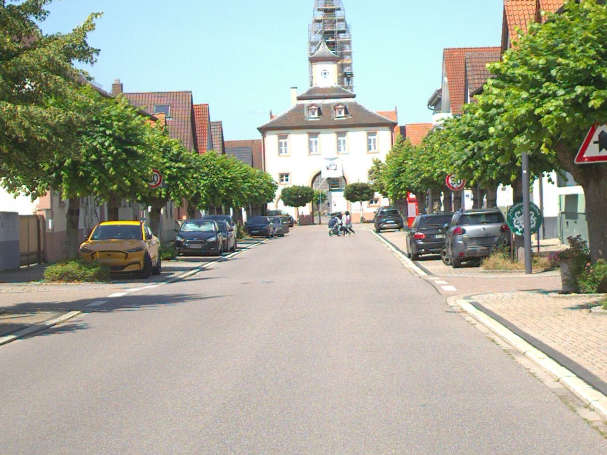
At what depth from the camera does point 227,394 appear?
15.0 meters

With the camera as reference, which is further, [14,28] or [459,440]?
[14,28]

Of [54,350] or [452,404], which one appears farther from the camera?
[54,350]

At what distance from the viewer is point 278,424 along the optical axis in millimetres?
12891

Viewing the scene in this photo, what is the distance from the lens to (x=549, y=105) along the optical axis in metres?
24.1

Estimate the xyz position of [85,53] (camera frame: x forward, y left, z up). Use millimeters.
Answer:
(30448, 3803, 3004)

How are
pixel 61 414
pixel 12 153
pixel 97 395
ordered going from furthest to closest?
pixel 12 153 → pixel 97 395 → pixel 61 414

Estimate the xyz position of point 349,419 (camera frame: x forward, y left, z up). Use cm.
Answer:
(1306, -34, -144)

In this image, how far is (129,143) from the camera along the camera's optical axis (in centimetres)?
4411

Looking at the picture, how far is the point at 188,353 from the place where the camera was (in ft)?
64.3

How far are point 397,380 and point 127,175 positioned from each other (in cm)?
2922

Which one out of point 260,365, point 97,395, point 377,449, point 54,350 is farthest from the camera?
point 54,350

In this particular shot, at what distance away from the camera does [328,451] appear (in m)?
11.4

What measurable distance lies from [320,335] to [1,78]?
9.54 m

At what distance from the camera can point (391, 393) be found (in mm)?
15025

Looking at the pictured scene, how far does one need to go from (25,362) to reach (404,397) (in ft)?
21.1

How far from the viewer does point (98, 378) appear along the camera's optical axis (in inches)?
677

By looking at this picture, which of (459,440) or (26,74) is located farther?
(26,74)

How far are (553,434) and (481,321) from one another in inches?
511

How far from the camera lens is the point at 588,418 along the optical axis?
13.3 metres

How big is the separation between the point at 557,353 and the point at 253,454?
312 inches

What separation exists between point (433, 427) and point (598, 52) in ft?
39.4

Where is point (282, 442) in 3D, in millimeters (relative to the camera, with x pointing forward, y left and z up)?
(11834, 142, -1454)
